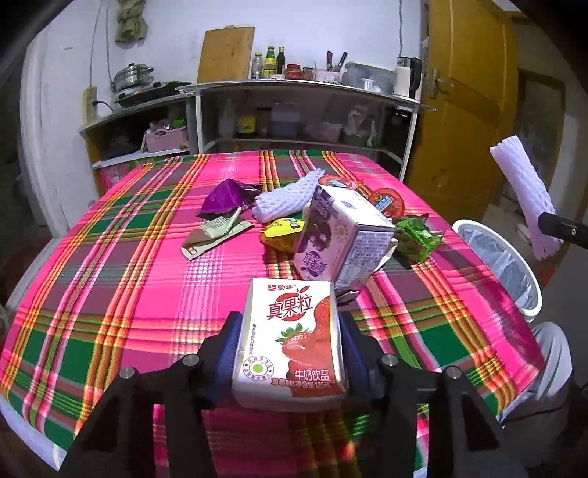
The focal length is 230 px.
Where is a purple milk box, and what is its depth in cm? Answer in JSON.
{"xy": [340, 239], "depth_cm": 13.1}
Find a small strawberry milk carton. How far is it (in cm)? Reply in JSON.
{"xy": [291, 337], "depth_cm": 9.9}
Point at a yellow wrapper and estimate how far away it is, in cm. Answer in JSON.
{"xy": [281, 235], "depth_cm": 18.0}
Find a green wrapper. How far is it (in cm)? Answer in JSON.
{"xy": [417, 237], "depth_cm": 18.6}
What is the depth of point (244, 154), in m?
0.457
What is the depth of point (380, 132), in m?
1.196
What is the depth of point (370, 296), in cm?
17.5
